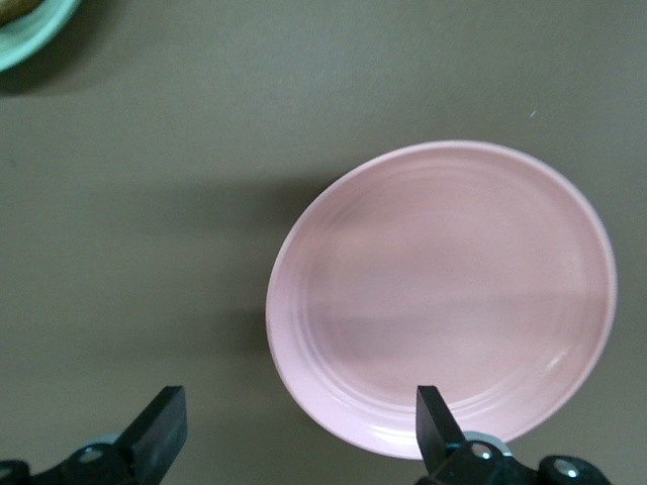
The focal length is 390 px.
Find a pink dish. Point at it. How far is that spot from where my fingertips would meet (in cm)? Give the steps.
Where the fingertips would meet: at (302, 394), depth ~ 16.4 cm
Pink dish: at (442, 298), depth ~ 24.5 cm
Ahead = object depth - fingertip depth = 24.5 - 16.4 = 8.1 cm
Right of the fingertips ~ 8.3 cm
Down from the fingertips ~ -3.0 cm
Total distance = sqrt(ahead**2 + right**2 + down**2) = sqrt(8.1**2 + 8.3**2 + (-3.0)**2) = 12.0 cm
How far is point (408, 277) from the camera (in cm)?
24.1
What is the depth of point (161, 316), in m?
0.248
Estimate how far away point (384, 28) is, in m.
0.204
